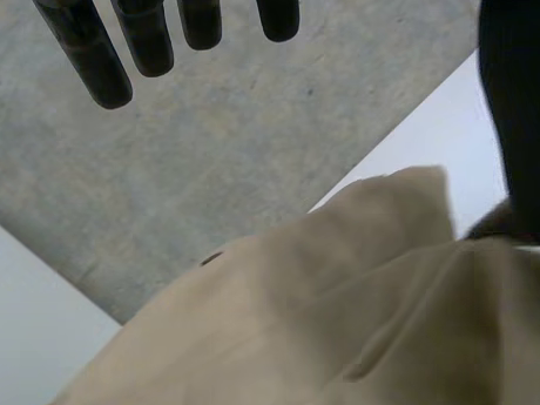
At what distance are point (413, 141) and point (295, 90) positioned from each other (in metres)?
0.148

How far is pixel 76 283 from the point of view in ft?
1.844

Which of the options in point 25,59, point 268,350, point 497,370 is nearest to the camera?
point 497,370

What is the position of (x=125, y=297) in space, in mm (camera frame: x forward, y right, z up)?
(571, -177, -116)

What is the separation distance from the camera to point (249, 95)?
526mm

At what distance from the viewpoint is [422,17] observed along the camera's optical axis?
0.519 metres

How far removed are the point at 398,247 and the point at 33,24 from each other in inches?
19.19

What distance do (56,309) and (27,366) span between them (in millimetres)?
79

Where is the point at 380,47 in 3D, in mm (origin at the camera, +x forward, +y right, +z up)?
(523, 128, 179)

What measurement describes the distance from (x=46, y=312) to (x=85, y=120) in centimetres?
21.2

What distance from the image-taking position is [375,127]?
21.37 inches

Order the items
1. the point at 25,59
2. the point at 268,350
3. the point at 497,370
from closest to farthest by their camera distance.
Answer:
the point at 497,370, the point at 268,350, the point at 25,59

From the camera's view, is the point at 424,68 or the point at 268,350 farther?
the point at 424,68

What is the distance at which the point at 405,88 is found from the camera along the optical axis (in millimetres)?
535

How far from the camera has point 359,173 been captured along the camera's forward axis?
1.691 feet

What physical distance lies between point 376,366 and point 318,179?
446mm

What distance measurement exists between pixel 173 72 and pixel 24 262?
26.7 cm

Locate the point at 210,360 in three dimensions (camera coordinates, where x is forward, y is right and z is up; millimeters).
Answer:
(174, -22, -59)

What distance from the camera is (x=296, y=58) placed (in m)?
0.520

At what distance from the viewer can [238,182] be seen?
54.8 cm

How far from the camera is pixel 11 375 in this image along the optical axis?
1.374 feet

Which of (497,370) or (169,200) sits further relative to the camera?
(169,200)
